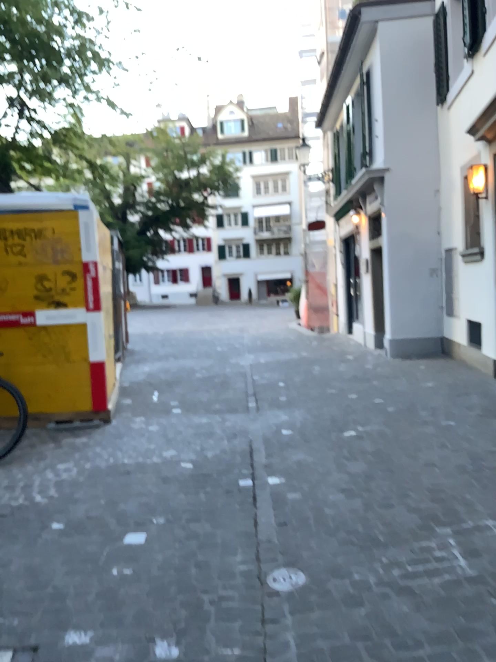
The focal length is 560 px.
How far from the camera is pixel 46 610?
7.72 ft

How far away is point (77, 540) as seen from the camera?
304 centimetres

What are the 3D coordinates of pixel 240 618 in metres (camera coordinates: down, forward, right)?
(1.19, 2.25, -0.03)

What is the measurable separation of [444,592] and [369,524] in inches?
27.8

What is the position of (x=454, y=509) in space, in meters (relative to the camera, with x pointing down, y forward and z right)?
(1.02, 3.06, 1.14)

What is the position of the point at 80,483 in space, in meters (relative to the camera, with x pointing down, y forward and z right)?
(1.15, 4.01, -1.20)

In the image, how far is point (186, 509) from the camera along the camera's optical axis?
11.3 ft

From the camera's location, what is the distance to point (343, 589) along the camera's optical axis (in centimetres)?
239

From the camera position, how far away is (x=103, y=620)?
226cm

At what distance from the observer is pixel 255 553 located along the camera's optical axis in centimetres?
280

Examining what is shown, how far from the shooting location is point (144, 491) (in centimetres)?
379

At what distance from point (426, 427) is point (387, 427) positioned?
1.06ft

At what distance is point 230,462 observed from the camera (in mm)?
4332

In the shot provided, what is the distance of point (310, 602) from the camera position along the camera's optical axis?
2.32 m

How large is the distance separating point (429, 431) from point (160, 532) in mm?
2510
